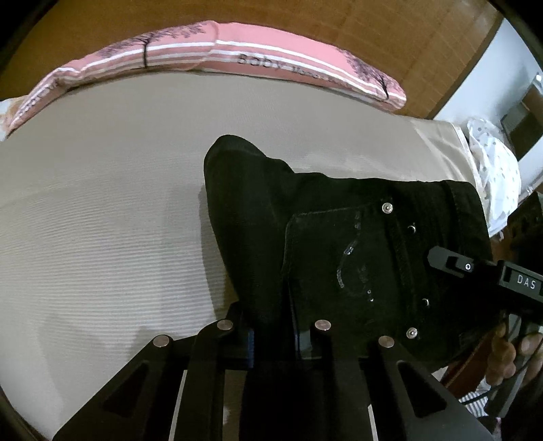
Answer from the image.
I'd like the distance from the camera to the surface at x=101, y=260. I need it in centimeters. Answer in a sentence.

It's 14.2 centimetres away.

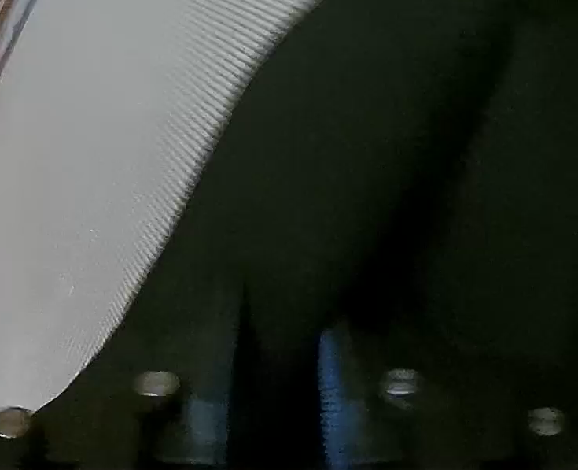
I'd like the distance from the camera to the surface at x=212, y=56. I need it in centimeters. Answer in a sentence.

It's 19.6 centimetres away.

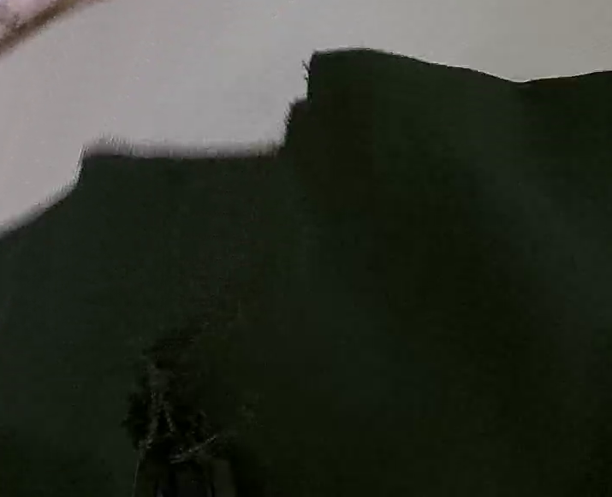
I'd like the distance from the camera to the surface at x=229, y=12. I need it in centimeters. Answer in a sentence.

It's 31.8 centimetres away.

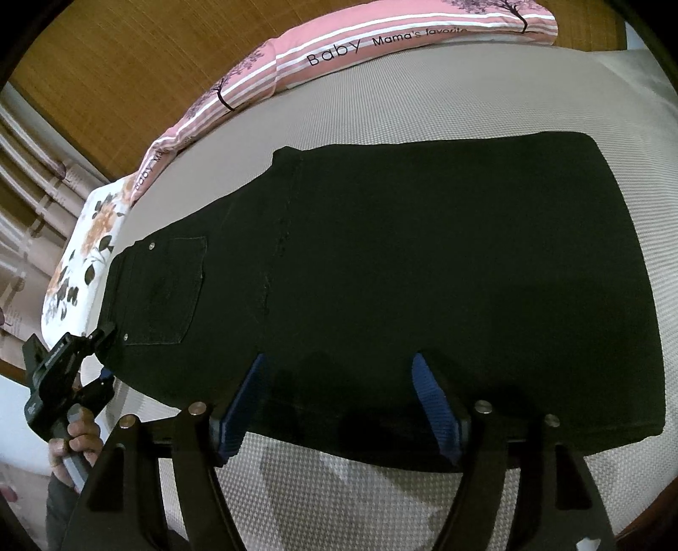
I'd like the distance from the camera to the surface at x=463, y=315. I need it in centimeters. Answer in a sentence.

It's 11.7 centimetres away.

